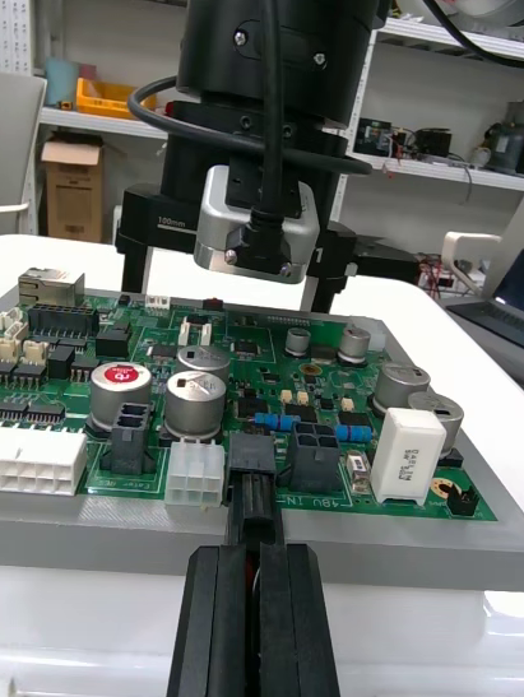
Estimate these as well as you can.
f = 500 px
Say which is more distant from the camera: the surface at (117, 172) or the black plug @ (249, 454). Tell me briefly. The surface at (117, 172) is further.
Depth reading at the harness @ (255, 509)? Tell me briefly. Around 4.7 in.
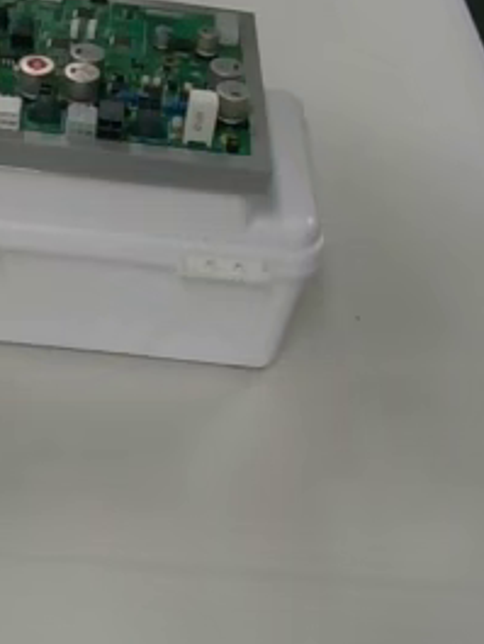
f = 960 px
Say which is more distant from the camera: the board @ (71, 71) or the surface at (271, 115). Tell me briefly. The surface at (271, 115) is further.
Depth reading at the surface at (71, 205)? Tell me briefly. Around 18.7 in.
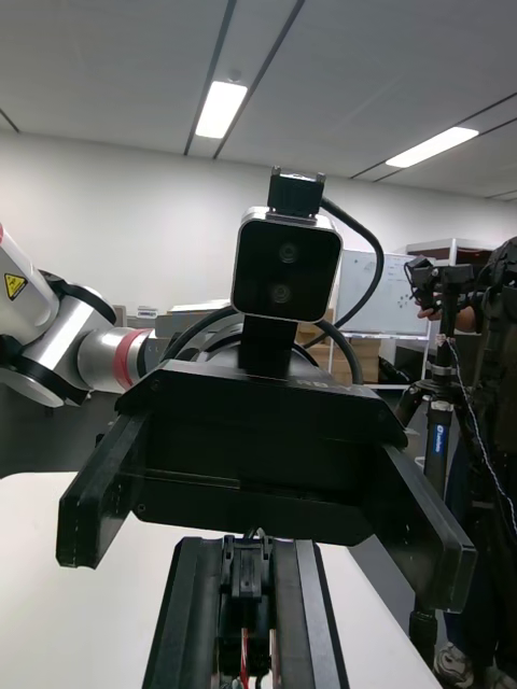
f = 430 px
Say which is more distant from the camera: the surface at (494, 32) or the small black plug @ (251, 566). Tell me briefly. The surface at (494, 32) is further.
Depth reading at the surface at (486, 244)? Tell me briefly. Around 210.2 in.
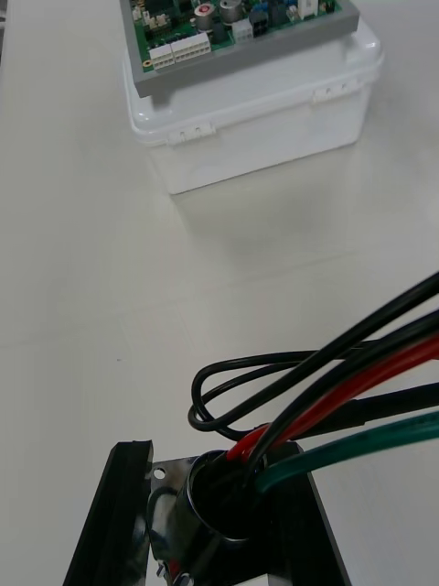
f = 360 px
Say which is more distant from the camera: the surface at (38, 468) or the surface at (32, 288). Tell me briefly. The surface at (32, 288) is further.
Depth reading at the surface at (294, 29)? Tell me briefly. Around 11.4 in.
